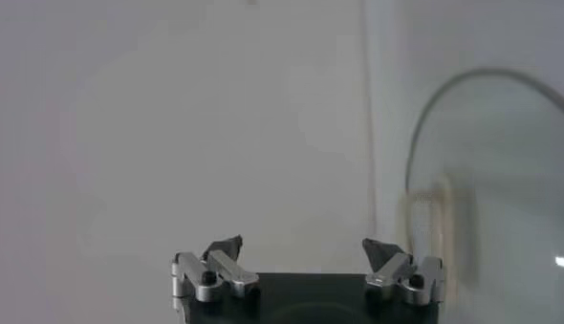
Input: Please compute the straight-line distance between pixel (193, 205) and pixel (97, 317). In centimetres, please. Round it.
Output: about 29 cm
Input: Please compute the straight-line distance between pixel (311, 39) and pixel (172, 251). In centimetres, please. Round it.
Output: about 48 cm
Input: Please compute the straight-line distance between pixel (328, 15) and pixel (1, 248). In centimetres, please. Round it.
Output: about 74 cm
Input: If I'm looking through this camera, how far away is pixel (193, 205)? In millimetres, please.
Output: about 603 mm
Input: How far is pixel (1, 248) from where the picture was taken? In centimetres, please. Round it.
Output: about 60 cm
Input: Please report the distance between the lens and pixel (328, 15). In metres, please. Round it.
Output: about 0.56 m
